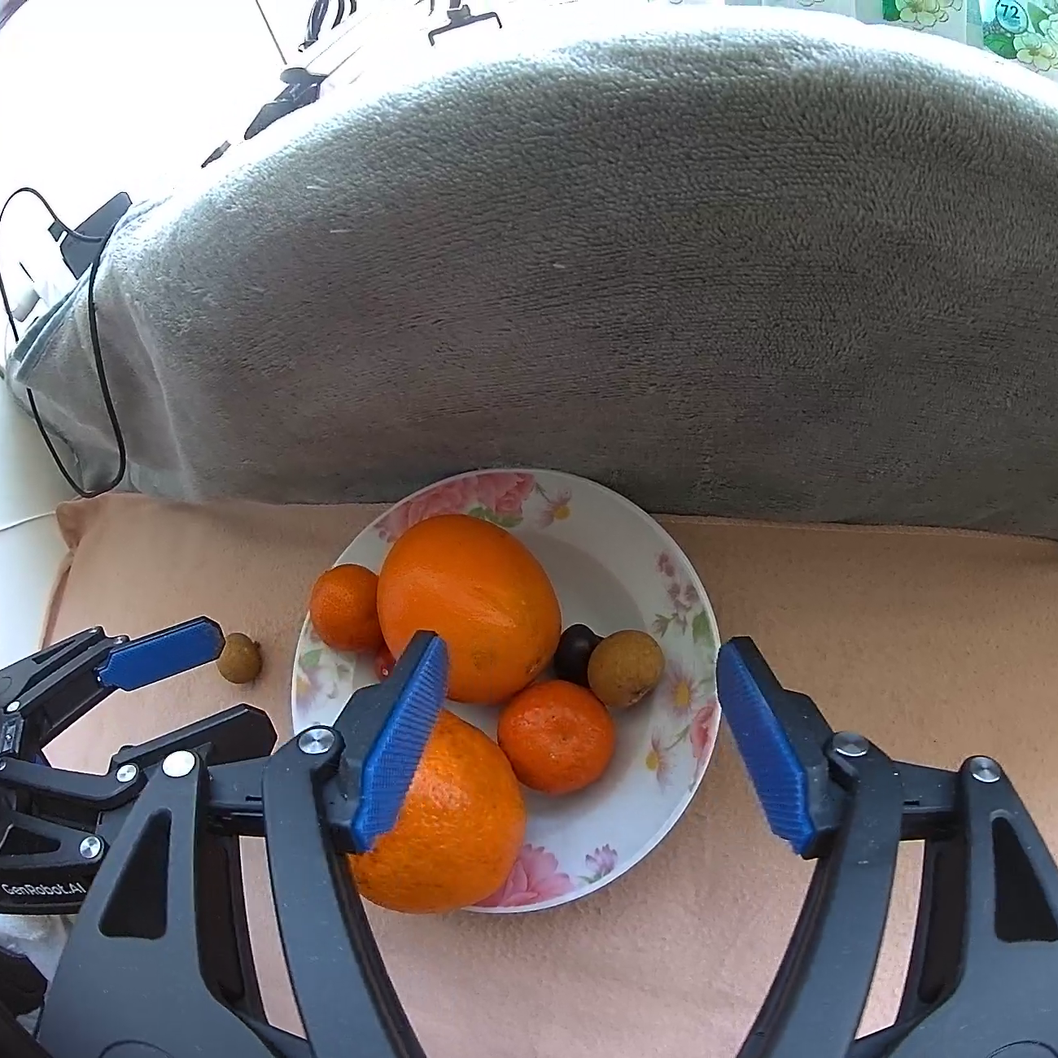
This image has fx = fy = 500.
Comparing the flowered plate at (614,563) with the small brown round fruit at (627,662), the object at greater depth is the flowered plate.
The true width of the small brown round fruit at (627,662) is 3 centimeters.
